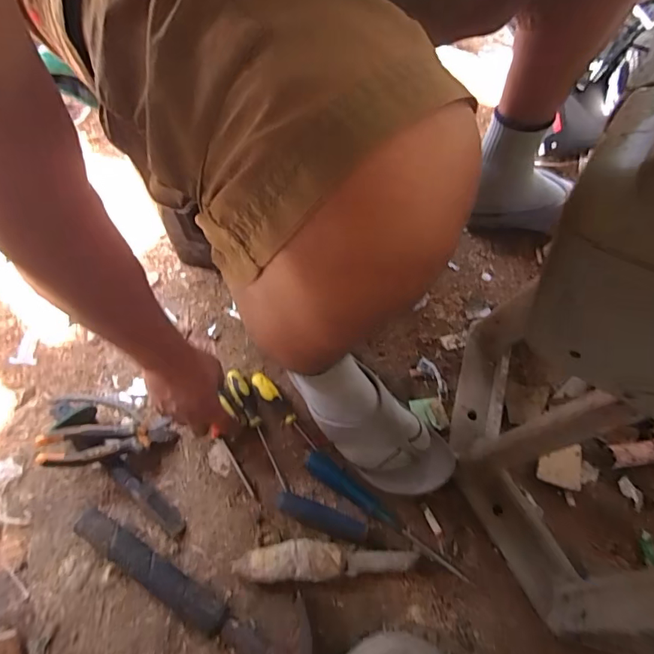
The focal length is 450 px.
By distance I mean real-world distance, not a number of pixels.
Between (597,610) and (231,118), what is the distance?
53.4 cm

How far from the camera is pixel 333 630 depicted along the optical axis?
50.5 centimetres

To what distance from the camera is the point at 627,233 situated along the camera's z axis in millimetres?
173

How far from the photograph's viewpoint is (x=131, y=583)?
51.6 cm

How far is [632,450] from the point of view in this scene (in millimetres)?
589

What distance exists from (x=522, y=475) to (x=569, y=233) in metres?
0.467

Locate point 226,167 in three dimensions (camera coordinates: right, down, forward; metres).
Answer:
(-0.041, -0.064, 0.181)

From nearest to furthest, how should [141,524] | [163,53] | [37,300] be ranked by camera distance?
[163,53] → [141,524] → [37,300]

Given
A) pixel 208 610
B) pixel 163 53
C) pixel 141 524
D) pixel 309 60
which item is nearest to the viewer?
pixel 309 60

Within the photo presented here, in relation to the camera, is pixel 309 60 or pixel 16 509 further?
pixel 16 509

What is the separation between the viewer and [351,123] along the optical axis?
0.157 m

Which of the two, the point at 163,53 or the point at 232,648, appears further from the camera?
the point at 232,648

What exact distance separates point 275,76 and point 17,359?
0.653 metres

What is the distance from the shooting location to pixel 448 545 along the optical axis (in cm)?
55.8

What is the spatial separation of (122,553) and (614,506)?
23.84 inches

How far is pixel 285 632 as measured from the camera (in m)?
0.496

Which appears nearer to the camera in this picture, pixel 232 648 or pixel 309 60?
pixel 309 60

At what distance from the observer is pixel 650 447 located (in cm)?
58.4

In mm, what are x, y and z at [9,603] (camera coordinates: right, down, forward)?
(-360, 314, 511)

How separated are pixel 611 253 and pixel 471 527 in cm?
47.9

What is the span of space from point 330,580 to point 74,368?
451 mm

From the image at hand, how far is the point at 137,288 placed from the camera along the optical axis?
1.273 feet

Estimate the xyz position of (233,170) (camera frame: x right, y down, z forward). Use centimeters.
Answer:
(-3.7, -6.2, 17.9)
